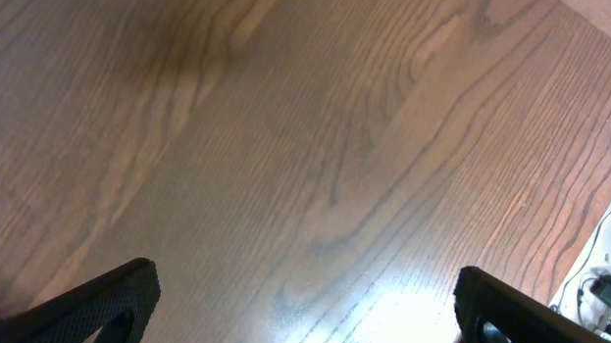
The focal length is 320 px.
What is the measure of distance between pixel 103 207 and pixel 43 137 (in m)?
0.094

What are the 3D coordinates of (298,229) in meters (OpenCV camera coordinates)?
(-0.007, 0.062, 0.342)

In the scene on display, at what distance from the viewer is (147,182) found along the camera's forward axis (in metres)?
0.330

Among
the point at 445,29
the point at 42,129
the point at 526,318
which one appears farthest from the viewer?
the point at 445,29

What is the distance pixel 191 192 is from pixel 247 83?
0.427 feet

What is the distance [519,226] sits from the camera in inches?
14.27

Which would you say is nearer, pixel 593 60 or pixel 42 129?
pixel 42 129

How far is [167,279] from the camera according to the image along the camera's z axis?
0.328m

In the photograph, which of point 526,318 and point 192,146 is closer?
point 526,318

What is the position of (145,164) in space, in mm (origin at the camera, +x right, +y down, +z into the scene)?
(-167, -8, 330)

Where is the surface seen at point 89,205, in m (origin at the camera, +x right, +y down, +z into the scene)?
(-0.222, 0.035, 0.324)

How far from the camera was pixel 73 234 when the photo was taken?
1.057 feet

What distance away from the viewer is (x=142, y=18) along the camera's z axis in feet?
1.099

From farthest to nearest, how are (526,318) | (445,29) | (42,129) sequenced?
(445,29) > (42,129) > (526,318)

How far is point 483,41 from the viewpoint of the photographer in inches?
14.43

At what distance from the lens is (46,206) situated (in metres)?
0.321

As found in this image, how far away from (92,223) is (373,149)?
305mm

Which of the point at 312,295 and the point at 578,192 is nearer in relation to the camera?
the point at 312,295

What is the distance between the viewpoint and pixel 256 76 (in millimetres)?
343

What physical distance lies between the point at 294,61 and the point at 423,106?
0.499 ft

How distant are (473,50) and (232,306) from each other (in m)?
0.391

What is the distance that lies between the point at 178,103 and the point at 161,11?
10.1 centimetres

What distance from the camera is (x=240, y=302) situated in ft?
1.096
